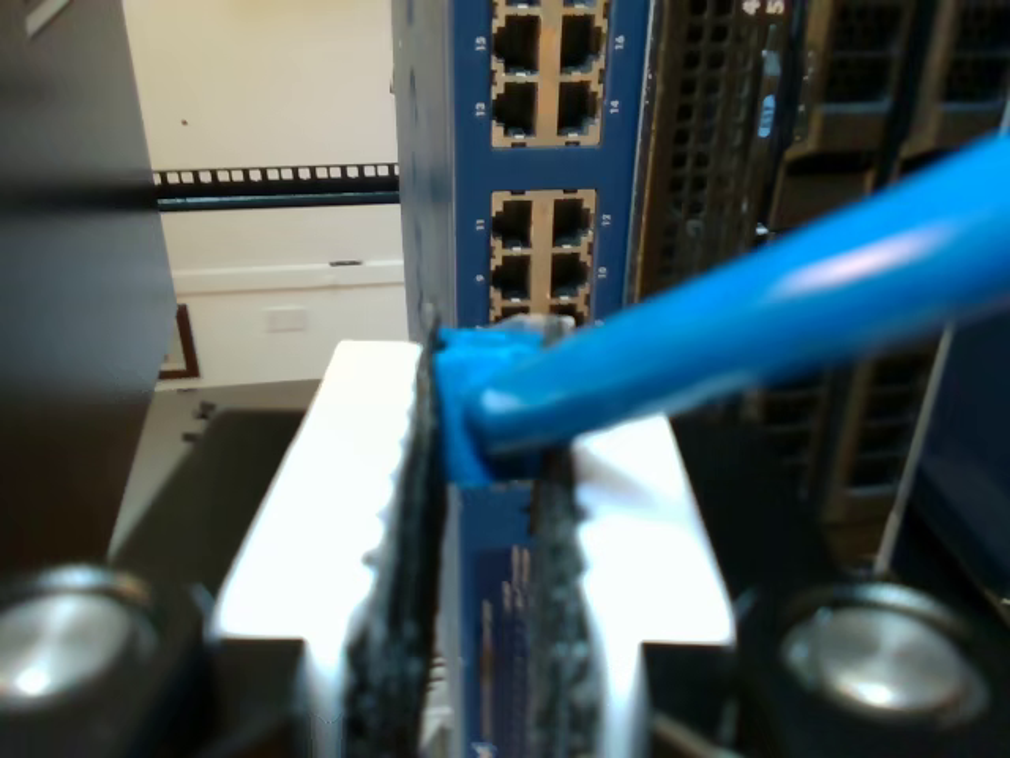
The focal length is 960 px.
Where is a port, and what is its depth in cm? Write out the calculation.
Position in the image: (516, 38)
Edge pixels: (493, 44), (538, 44)
Apparent span = 538 - 493 = 45 px
Actual span: about 1.0 cm
Depth = focal length * actual span / apparent span = 960 * 1.0 / 45 = 21.3 cm
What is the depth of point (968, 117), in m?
0.227
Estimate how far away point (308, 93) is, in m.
2.057
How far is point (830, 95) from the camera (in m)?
0.222
